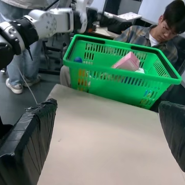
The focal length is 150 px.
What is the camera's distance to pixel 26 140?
2.30 inches

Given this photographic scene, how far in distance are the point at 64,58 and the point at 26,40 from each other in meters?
0.194

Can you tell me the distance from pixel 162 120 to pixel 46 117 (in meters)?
0.073

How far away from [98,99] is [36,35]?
11.28 inches

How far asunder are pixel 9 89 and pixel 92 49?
1010mm

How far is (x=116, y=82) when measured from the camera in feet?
1.829

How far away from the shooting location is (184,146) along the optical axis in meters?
0.073

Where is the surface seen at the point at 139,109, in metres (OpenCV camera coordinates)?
(0.166, 0.060, 0.542)

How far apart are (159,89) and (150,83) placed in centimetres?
3.7

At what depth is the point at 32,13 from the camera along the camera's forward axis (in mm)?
348

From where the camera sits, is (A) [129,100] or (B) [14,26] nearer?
(B) [14,26]

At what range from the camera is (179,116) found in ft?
0.258

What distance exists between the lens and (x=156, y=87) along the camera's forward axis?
0.544m

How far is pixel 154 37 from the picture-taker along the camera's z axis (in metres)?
1.027

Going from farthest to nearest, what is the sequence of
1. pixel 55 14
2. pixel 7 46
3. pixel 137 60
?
pixel 137 60 > pixel 55 14 > pixel 7 46

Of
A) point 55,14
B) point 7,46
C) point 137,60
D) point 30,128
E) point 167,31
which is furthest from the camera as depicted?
point 167,31

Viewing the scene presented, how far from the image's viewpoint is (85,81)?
56.6 cm

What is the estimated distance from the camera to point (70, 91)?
21.05 inches

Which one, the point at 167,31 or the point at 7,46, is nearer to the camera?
the point at 7,46

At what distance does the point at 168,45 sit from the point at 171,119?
1.150 m

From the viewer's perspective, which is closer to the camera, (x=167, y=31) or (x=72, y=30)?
(x=72, y=30)

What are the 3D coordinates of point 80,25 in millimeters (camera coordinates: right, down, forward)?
(-33, -183, 418)

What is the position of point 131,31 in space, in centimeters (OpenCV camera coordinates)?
(28.7, -44.7, 111.4)
